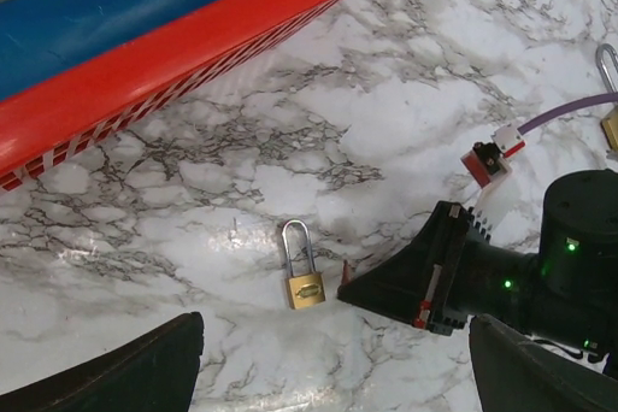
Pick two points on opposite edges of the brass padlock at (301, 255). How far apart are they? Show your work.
Real size ≈ 7.3 cm
Opposite edges: (296, 220), (308, 306)
Size in the image = √((308 - 296)² + (306 - 220)²) = 87 px
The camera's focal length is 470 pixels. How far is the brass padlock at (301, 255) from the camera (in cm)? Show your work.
Distance = focal length · real size / size in the image = 470 · 7.3 / 87 = 39.4 cm
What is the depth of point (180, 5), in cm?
17.4
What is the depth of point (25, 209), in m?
0.303
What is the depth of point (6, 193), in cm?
29.8
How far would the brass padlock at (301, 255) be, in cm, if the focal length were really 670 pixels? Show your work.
Distance = focal length · real size / size in the image = 670 · 7.3 / 87 = 56.2 cm
